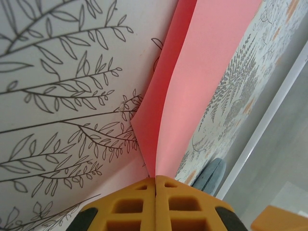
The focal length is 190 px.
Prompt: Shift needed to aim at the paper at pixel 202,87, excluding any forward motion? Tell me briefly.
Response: Move 1.3 inches right and 1.3 inches up to align with the paper at pixel 202,87.

